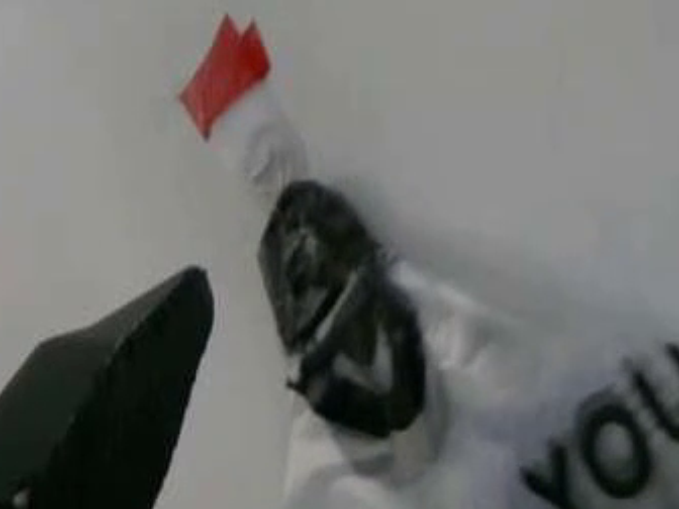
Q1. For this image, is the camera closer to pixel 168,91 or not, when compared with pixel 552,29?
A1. No

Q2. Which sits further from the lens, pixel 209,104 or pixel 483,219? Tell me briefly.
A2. Pixel 209,104 is more distant.

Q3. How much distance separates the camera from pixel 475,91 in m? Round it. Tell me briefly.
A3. I'd estimate 0.30 m.

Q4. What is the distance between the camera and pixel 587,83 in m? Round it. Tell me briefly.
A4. Around 0.28 m.

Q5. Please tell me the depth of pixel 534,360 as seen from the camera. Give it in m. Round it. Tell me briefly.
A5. That's 0.28 m.

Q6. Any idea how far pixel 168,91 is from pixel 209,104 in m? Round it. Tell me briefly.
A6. Somewhere around 0.03 m.

